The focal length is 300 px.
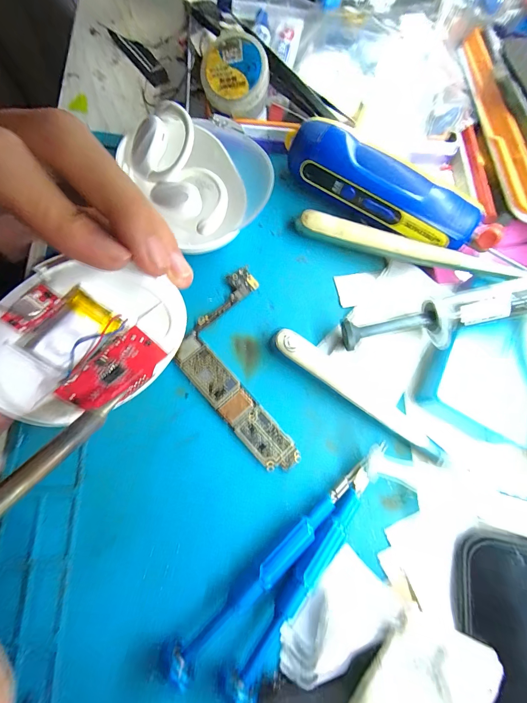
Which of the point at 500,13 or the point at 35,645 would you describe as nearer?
the point at 35,645

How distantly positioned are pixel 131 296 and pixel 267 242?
0.310 feet

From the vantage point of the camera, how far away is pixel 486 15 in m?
0.21

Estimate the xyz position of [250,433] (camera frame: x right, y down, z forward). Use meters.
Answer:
(-0.007, 0.041, 0.149)

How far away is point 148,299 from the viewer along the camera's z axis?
129 millimetres

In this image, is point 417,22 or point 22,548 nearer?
point 22,548

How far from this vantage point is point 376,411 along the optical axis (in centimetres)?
15.3

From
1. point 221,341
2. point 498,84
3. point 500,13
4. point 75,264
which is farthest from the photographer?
point 500,13

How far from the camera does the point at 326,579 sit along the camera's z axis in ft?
0.44

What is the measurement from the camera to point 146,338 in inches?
5.00

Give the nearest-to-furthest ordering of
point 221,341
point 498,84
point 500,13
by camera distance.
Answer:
point 221,341 → point 498,84 → point 500,13

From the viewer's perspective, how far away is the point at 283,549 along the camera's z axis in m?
0.13

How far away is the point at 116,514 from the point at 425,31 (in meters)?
0.37

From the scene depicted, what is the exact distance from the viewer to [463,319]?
0.15 m

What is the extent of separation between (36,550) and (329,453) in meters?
0.14

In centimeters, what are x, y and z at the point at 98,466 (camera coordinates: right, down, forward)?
(-7.8, 5.4, 14.0)

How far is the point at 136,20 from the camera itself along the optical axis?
22.2 cm

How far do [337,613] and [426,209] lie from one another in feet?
0.67

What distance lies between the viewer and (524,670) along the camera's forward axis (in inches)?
4.80

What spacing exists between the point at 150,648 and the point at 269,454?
0.09 metres

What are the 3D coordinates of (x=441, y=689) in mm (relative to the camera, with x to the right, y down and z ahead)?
(70, 133, 116)

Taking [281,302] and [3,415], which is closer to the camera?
[3,415]

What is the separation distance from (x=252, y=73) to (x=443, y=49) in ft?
0.46
